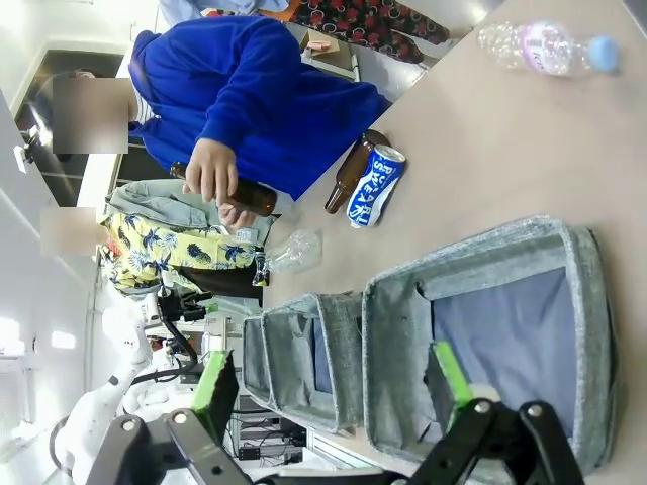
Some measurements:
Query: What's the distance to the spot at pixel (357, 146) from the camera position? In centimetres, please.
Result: 59.9 centimetres.
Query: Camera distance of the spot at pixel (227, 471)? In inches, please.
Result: 3.0 inches.
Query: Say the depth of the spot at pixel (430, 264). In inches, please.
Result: 14.6 inches.
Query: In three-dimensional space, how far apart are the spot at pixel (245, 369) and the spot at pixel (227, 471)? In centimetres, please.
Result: 105.5 centimetres.
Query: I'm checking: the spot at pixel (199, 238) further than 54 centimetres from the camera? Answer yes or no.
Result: Yes.
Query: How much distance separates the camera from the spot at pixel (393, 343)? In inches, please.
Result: 18.2 inches.
